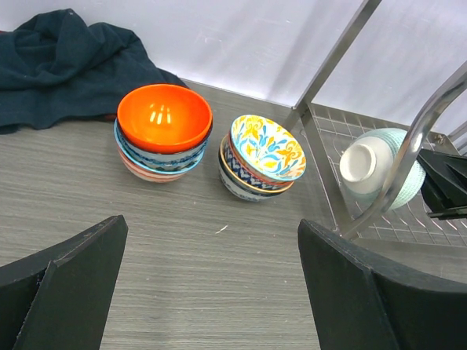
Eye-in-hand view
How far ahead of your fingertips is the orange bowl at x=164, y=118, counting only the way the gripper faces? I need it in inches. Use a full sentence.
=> Along where the gripper points, the separation between its tips and the orange bowl at x=164, y=118 is 9.5 inches.
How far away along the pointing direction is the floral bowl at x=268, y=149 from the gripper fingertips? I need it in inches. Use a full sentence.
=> Along where the gripper points, the separation between its tips and the floral bowl at x=268, y=149 is 10.7 inches.
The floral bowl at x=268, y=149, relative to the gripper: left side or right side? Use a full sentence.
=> In the photo, the floral bowl at x=268, y=149 is found to the right of the gripper.
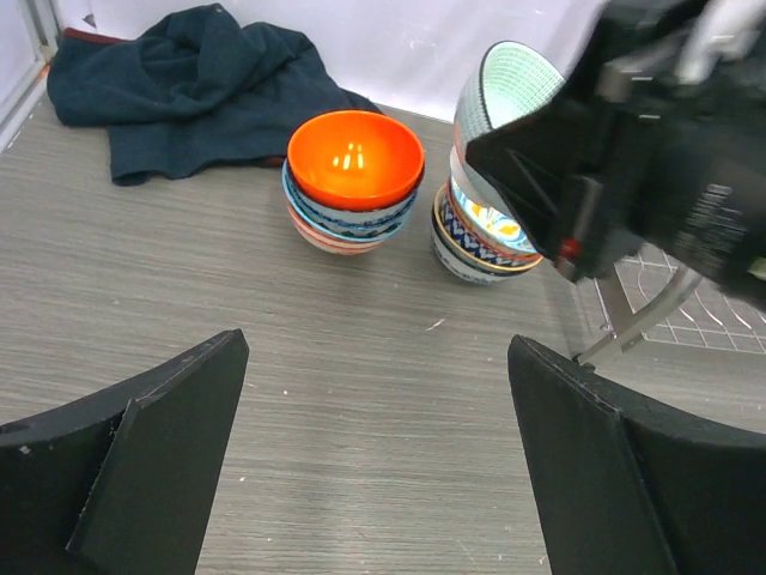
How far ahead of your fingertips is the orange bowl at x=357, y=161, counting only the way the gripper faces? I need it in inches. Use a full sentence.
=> Along where the gripper points, the separation between its tips and the orange bowl at x=357, y=161 is 10.6 inches.
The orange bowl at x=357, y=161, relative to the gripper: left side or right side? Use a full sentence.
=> In the photo, the orange bowl at x=357, y=161 is found to the left of the gripper.
